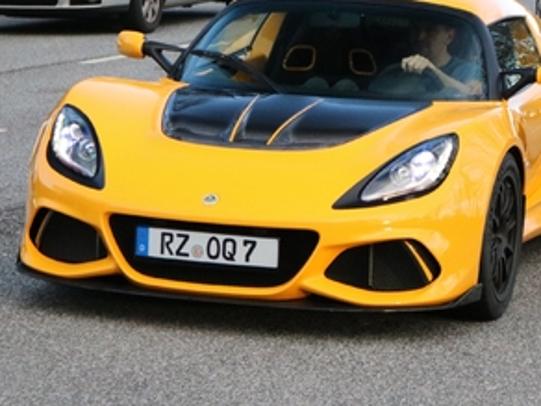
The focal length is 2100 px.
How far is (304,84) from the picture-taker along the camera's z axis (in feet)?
26.4

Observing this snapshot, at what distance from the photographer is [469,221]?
7168mm

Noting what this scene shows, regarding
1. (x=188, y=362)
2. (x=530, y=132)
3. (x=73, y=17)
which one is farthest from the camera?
(x=73, y=17)

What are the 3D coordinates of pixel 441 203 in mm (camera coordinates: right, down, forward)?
(581, 0, 7103)

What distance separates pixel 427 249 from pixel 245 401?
1.12 metres

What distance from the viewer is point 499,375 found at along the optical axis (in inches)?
262

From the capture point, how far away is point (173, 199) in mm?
7084

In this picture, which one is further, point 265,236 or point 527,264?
point 527,264

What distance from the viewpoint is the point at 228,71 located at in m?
8.17

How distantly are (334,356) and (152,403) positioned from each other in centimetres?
89

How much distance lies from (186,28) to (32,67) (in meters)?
4.15

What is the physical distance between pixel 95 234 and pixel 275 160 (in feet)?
2.19

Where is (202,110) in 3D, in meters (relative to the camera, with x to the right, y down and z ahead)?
(-0.25, -0.34, 7.65)

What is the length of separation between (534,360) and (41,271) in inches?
68.6

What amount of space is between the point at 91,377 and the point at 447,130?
65.2 inches

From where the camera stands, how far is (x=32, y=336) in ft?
23.1

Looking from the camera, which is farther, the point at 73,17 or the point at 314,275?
the point at 73,17

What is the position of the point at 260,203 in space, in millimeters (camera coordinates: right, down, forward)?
(-34, 0, 7005)

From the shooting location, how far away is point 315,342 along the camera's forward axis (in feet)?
23.2

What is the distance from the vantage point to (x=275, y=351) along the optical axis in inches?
272

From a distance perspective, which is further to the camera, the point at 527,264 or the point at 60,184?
the point at 527,264

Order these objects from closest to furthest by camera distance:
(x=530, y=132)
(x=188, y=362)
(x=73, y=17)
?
(x=188, y=362)
(x=530, y=132)
(x=73, y=17)

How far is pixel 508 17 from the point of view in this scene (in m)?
8.57
